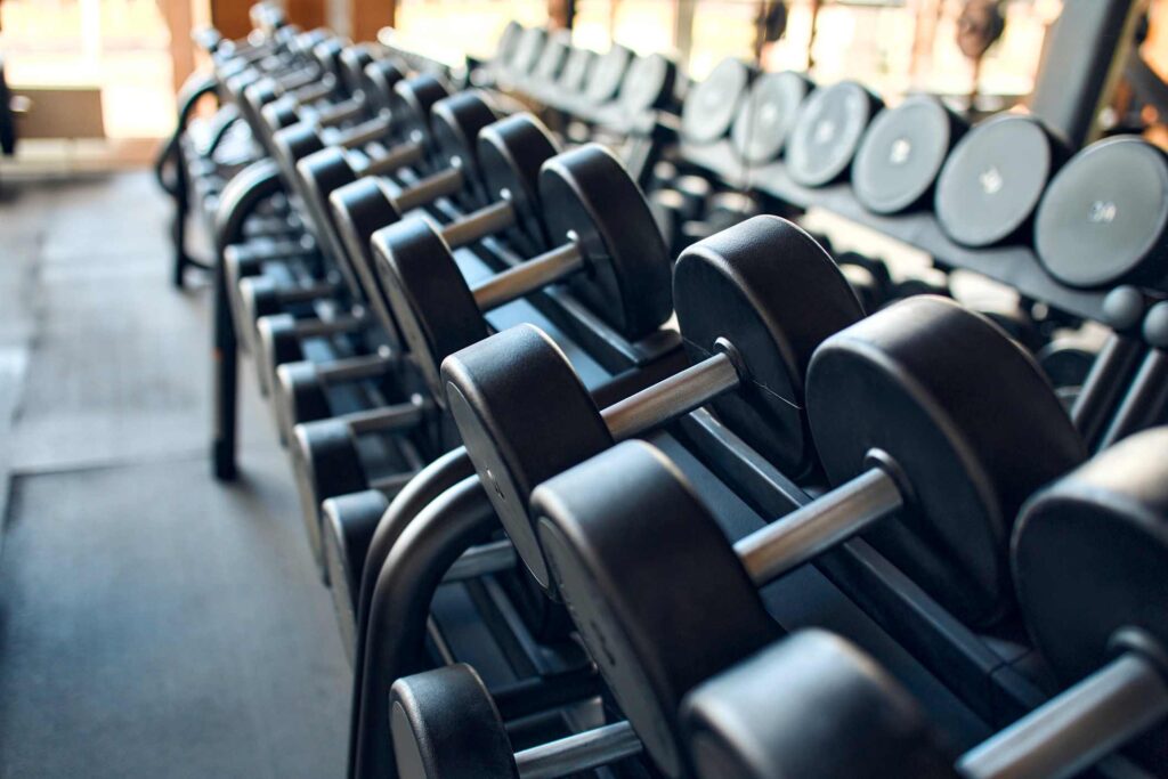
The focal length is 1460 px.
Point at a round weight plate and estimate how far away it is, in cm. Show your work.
Position in the image: (942, 438)
Endpoints: (889, 307), (1008, 603)
Size in the image = √((1008 − 889)² + (603 − 307)²) = 319 px
Real size ≈ 17.5 cm
Distance = focal length × real size / size in the image = 1460 × 17.5 / 319 = 80.1 cm
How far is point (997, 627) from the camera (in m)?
0.847
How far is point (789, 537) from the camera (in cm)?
82.1
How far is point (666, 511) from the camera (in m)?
0.761
